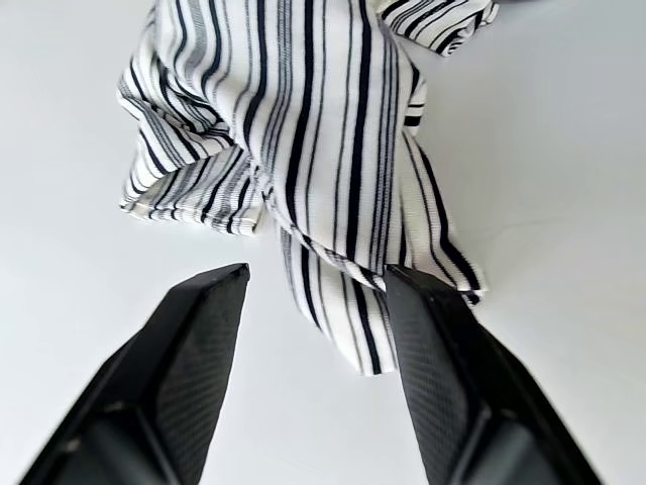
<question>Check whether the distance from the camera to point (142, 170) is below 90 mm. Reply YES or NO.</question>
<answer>NO</answer>
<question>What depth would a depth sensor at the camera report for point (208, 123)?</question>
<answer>Point (208, 123) sits about 173 mm away.</answer>
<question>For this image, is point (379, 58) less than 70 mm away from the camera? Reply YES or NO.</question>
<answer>NO</answer>
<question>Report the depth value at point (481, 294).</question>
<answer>Roughly 123 mm.</answer>
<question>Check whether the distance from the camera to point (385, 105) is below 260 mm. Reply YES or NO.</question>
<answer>YES</answer>
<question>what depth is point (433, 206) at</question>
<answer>It's about 133 mm away.</answer>
